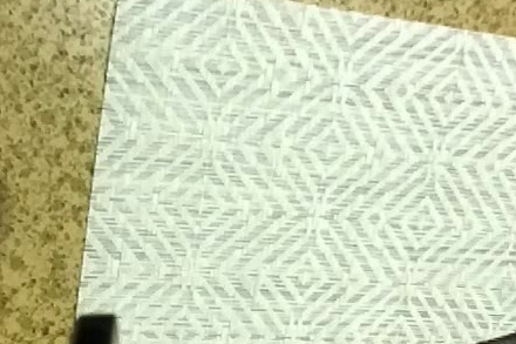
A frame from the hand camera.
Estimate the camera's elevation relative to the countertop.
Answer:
approximately 15.5 inches
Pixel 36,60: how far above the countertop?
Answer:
approximately 0.0 inches
